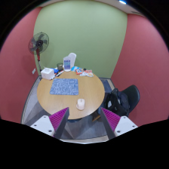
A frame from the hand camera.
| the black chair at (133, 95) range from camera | 28.8 inches |
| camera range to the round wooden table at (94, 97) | 25.8 inches |
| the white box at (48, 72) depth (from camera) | 27.5 inches |
